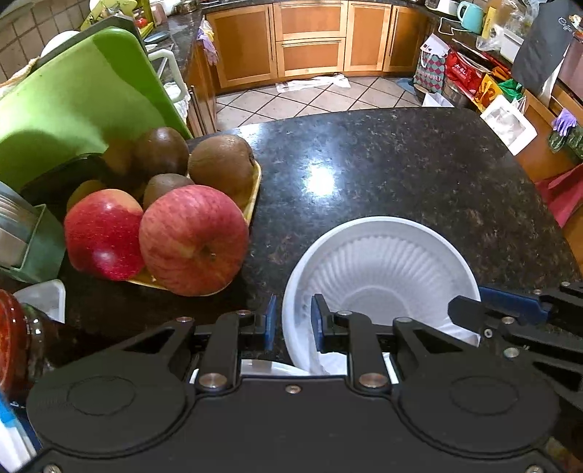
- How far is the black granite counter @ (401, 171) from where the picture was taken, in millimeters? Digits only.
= 290
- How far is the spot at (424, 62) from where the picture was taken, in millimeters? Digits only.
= 1788
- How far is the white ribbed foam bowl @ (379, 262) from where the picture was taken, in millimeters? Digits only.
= 200
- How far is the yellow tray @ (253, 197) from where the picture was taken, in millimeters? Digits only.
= 258
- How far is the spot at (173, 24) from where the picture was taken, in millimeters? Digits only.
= 1228
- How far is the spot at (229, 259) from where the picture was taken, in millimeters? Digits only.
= 195
